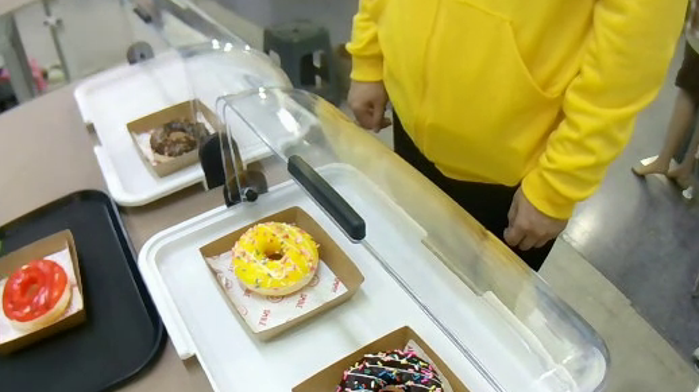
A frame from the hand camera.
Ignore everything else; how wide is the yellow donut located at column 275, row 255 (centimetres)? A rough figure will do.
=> 9 cm
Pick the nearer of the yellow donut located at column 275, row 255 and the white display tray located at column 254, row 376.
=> the white display tray
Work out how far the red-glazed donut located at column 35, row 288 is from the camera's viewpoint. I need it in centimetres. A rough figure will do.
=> 50 cm
